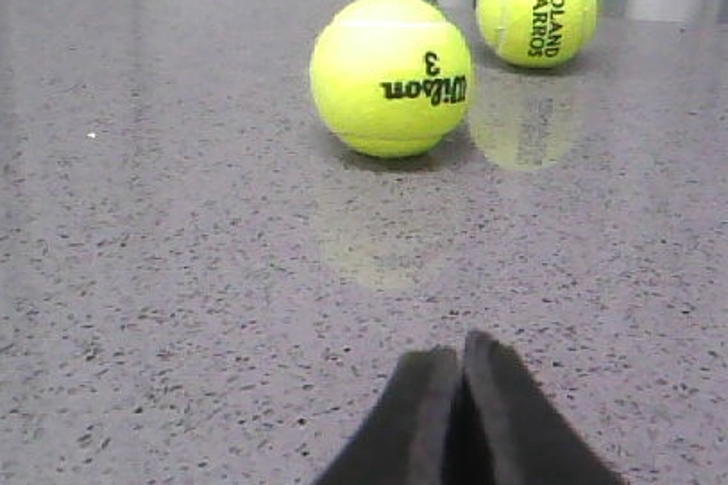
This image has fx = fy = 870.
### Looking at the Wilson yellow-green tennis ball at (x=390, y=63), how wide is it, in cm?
Approx. 6.4 centimeters.

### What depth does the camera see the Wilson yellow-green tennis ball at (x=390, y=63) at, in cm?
Approx. 34.2 centimeters.

